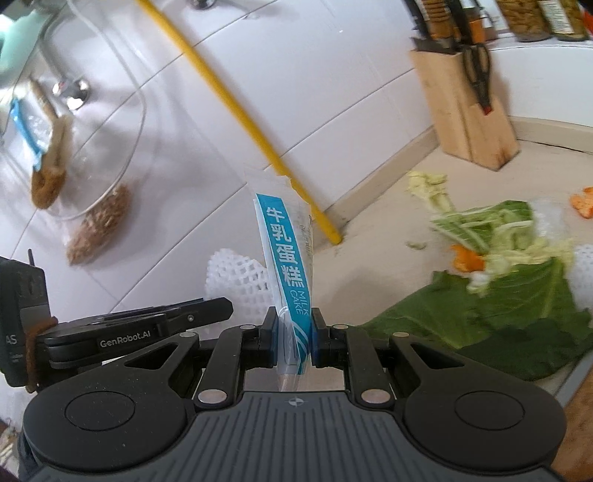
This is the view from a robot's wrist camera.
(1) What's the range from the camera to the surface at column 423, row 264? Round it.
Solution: 0.32 m.
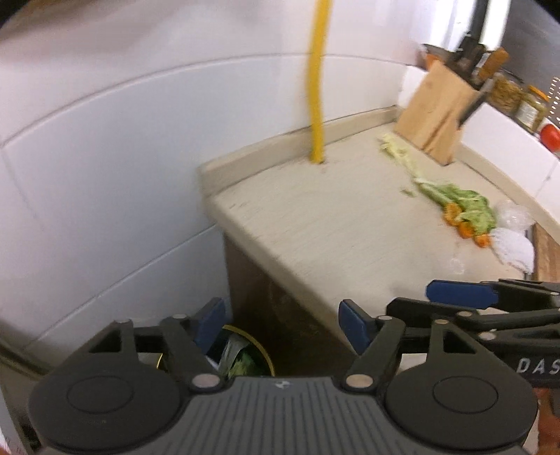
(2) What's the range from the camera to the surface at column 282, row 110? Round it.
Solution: 0.34 m.
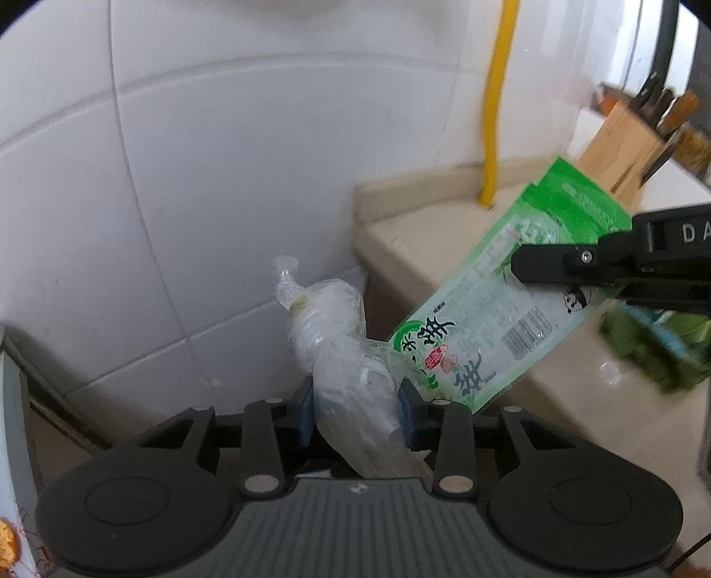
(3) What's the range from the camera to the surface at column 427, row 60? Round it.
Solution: 0.25 m.
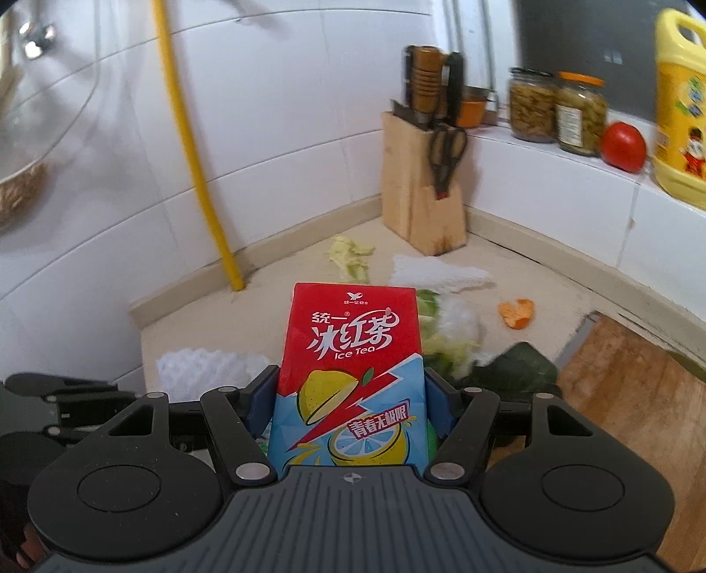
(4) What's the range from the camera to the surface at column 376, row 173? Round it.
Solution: 0.60 m.
